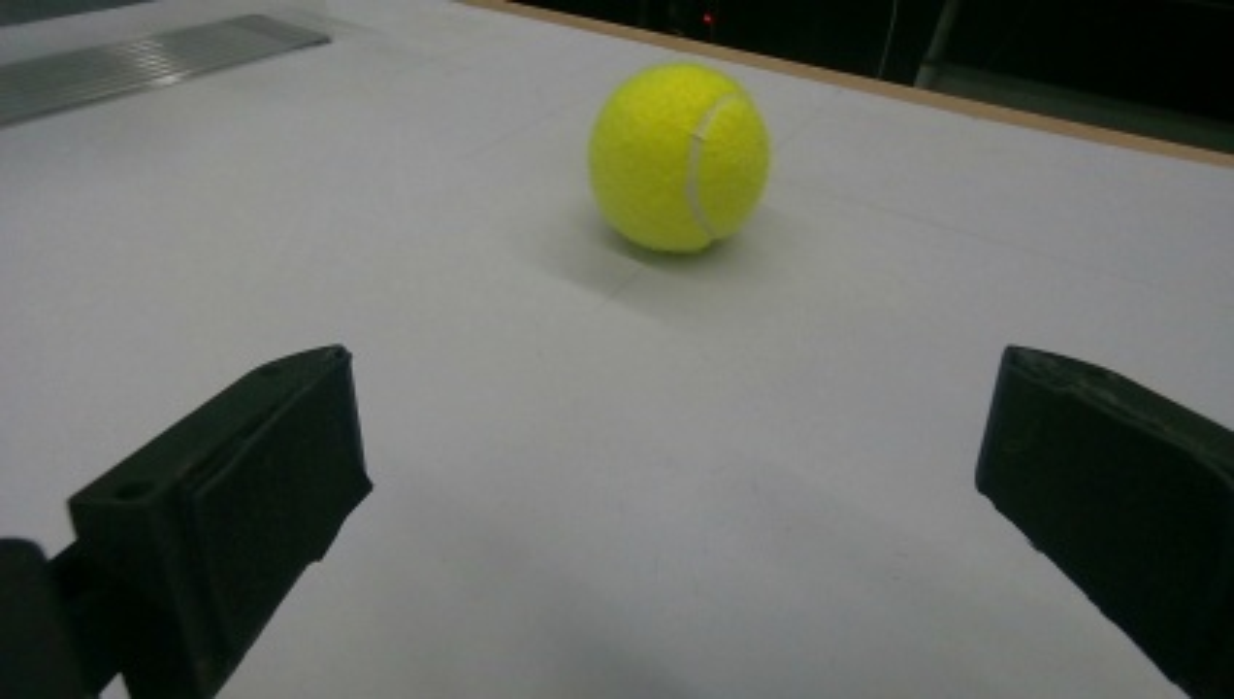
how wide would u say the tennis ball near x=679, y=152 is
6.2 centimetres
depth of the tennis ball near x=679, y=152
20.3 centimetres
